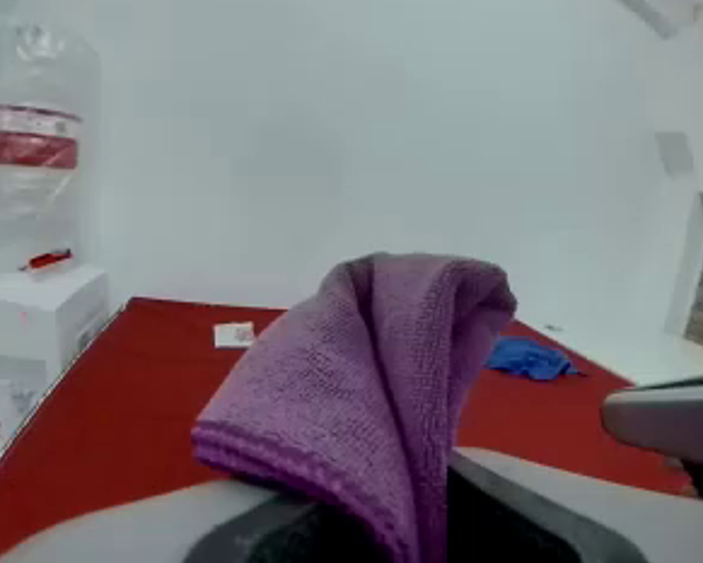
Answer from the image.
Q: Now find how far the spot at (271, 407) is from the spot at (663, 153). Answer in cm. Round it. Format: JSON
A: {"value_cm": 195}
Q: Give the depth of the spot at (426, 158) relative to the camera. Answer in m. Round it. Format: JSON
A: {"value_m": 1.01}
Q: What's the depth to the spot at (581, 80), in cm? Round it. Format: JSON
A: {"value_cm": 107}
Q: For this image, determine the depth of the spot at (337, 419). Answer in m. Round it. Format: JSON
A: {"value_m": 0.08}
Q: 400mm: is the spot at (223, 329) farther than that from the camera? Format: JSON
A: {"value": true}
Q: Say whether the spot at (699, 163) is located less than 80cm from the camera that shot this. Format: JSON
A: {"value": false}
